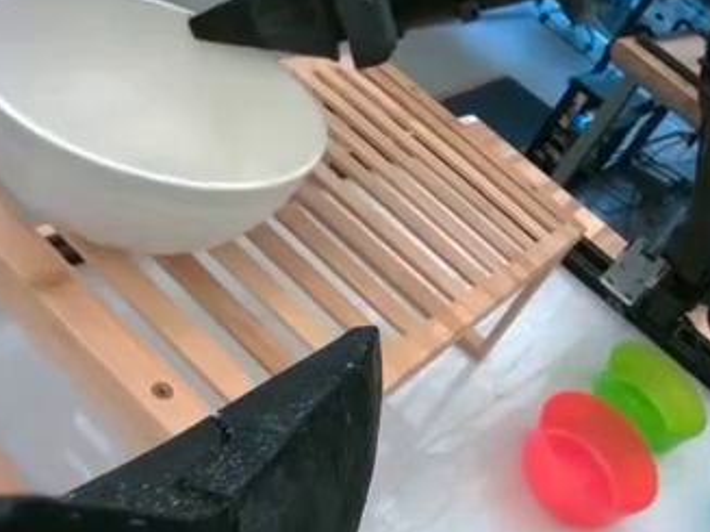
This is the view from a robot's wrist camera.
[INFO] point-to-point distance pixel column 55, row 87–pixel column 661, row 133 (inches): 132
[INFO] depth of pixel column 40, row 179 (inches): 12
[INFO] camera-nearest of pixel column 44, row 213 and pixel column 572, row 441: pixel column 44, row 213
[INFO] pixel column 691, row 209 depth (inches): 28
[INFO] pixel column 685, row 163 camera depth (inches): 128
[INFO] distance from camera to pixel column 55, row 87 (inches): 14
